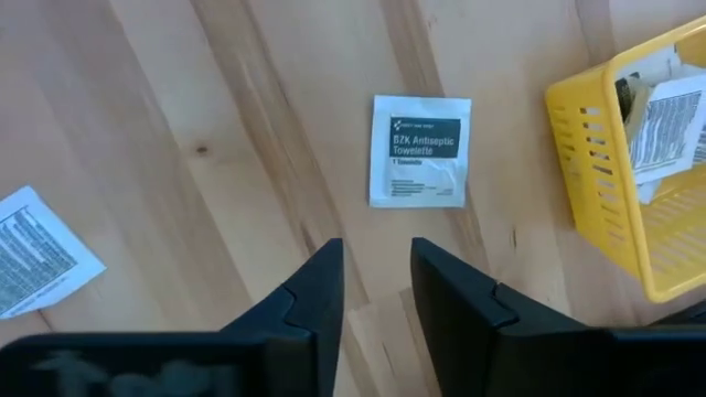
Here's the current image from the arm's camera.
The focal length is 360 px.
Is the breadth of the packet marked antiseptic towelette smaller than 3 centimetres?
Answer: no
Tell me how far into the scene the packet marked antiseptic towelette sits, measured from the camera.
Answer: approximately 18.5 centimetres
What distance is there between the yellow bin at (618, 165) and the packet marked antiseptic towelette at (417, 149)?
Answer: approximately 8.6 centimetres
